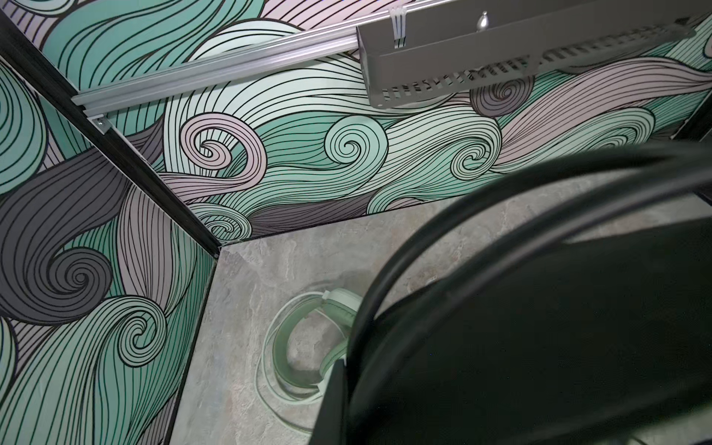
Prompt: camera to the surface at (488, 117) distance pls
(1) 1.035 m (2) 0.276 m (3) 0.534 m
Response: 3

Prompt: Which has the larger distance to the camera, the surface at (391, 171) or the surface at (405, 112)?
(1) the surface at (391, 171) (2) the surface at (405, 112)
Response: 1

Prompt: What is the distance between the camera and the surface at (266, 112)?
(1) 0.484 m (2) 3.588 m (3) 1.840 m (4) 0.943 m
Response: 1

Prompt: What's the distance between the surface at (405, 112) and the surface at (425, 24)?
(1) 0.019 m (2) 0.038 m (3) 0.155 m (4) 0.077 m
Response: 3

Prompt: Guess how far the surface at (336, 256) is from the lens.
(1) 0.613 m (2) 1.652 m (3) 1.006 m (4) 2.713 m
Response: 1

